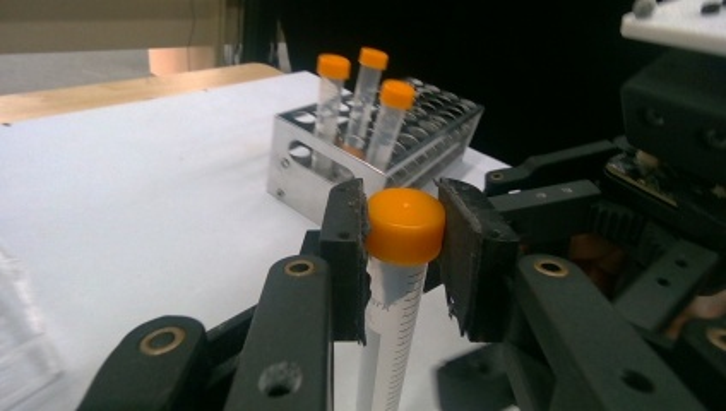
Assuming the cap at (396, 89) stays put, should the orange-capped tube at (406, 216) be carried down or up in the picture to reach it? Up.
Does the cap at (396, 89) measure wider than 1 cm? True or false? True.
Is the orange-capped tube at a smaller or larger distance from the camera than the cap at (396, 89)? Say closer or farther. Closer.
